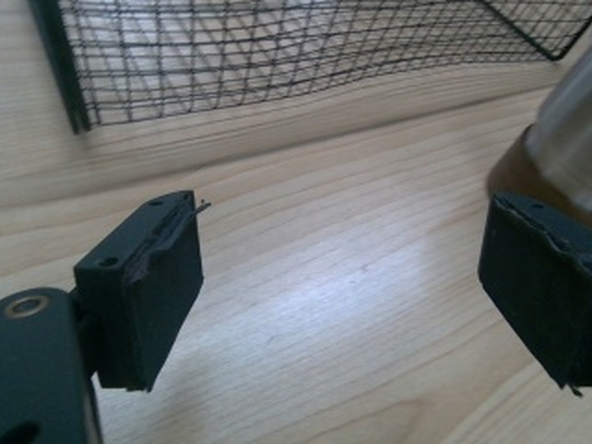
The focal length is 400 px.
which one closer to camera, the point located at (295, 47) or the spot at pixel (320, 150)?
the spot at pixel (320, 150)
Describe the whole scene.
Two dark gripper jaws, one on each side, frame an empty patch of pale wood-grain surface. Black mesh netting with a dark frame stretches across the top of the view. At the right edge, partly cut off, is a blurry object that is grey above and brown below.
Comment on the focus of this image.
Soft and somewhat blurry
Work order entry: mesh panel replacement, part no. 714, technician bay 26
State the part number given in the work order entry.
714
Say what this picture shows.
A close view from a robot gripper shows its two dark jaws open over a light wood-grain surface, with black netting behind and a blurry grey and brown object at the right.
